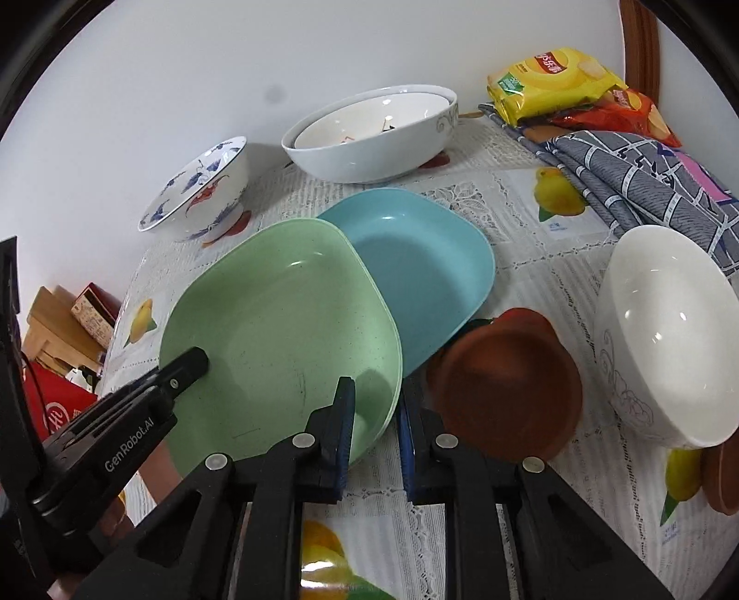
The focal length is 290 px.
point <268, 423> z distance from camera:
5.3in
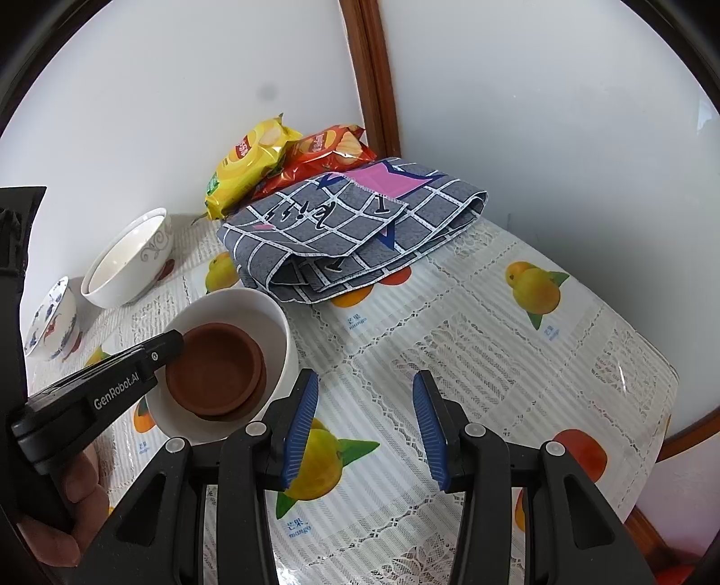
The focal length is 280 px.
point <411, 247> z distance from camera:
10.0in
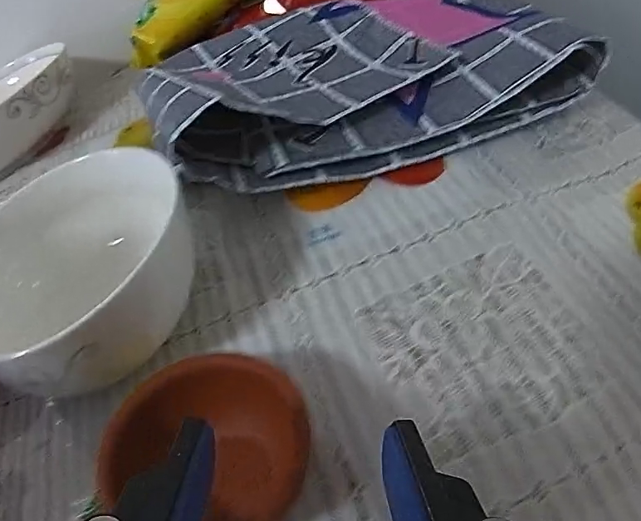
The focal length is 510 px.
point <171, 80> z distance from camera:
10.9in
